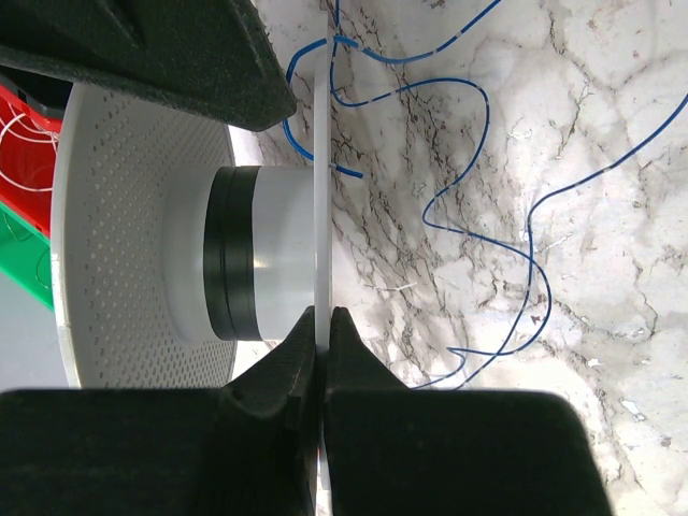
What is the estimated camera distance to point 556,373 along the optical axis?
0.290m

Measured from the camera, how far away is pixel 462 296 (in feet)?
0.953

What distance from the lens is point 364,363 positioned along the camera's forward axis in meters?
0.092

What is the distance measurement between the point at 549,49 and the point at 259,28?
0.165 meters

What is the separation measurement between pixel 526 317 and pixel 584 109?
0.439 ft

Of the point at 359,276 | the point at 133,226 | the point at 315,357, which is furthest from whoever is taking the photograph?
the point at 359,276

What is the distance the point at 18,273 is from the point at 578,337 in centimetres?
50.8

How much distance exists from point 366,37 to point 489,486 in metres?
0.242

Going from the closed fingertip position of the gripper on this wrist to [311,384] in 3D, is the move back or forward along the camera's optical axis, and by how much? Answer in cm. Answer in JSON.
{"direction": "back", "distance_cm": 6.8}

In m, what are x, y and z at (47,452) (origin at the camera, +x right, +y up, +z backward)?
(-0.022, -0.014, -0.030)

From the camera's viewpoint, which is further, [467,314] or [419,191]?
[467,314]

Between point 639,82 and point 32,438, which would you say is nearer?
point 32,438

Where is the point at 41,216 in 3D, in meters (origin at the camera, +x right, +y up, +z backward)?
(-0.252, 0.038, -0.343)

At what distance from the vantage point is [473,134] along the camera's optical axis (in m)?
0.230

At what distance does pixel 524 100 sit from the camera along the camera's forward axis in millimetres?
211

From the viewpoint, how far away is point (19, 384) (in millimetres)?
482

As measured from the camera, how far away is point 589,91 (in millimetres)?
197

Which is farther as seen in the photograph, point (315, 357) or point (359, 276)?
point (359, 276)

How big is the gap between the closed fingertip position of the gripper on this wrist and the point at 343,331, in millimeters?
34

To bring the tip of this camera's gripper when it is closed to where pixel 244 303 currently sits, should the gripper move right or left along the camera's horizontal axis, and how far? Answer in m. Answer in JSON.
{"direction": "left", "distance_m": 0.035}

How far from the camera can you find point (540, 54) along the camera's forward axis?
197mm

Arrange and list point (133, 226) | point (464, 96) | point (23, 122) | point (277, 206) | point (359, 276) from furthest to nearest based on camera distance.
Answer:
point (23, 122)
point (359, 276)
point (464, 96)
point (277, 206)
point (133, 226)

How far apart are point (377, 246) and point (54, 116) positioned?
22.4 centimetres

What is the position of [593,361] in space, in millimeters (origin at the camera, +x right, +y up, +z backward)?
(160, -64, -272)

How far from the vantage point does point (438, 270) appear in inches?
11.34

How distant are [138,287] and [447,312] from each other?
217 millimetres

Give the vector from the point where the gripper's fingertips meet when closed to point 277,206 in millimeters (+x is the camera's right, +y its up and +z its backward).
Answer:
(-21, 41, -18)
